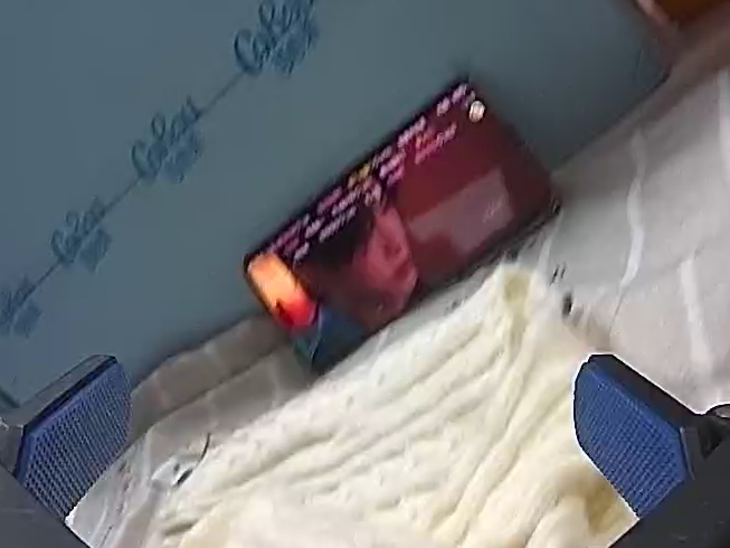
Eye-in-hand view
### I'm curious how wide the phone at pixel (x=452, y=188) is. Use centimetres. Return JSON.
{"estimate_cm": 7}

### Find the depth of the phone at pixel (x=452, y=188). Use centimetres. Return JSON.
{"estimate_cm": 37}

